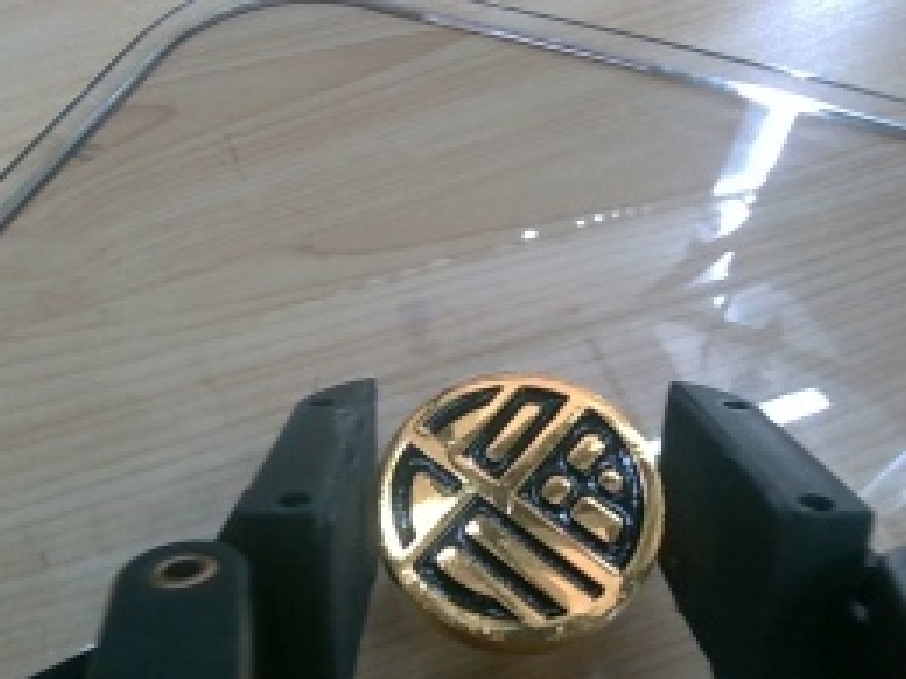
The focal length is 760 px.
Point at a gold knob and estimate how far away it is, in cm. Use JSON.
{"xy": [519, 512], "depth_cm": 8.3}
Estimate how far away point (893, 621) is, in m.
0.063
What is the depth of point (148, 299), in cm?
14.2
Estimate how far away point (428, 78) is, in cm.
17.0
